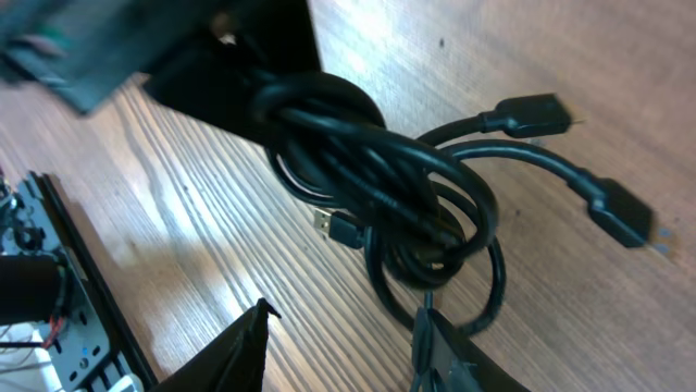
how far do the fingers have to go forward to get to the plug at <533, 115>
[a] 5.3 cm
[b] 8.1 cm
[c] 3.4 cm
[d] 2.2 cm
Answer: b
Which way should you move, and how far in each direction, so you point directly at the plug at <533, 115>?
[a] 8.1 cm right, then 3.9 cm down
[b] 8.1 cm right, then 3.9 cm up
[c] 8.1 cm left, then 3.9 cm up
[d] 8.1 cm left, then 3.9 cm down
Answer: b
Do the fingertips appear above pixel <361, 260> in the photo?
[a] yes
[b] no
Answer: b
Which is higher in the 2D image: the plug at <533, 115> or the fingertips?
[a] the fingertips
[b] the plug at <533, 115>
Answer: b
